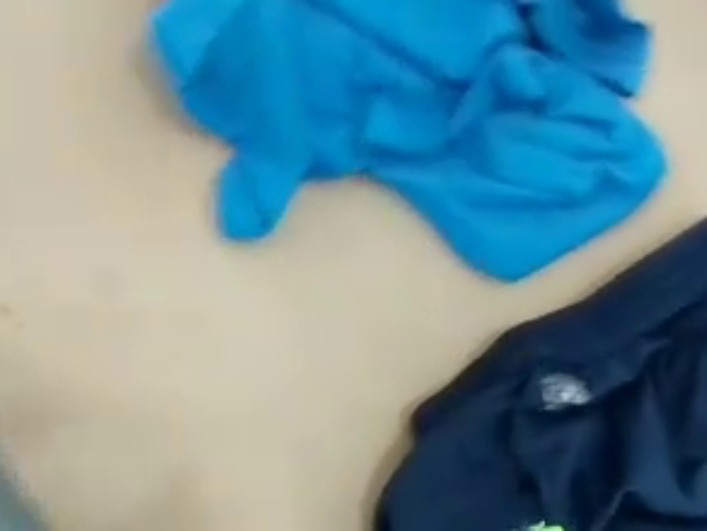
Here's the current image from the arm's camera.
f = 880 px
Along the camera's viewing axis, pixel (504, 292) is 48.5 cm out.
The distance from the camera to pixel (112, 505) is 42.9 cm.
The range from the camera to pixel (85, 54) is 45.9 cm.
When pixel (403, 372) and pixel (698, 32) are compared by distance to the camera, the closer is pixel (403, 372).
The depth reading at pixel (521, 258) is 48.0 cm.
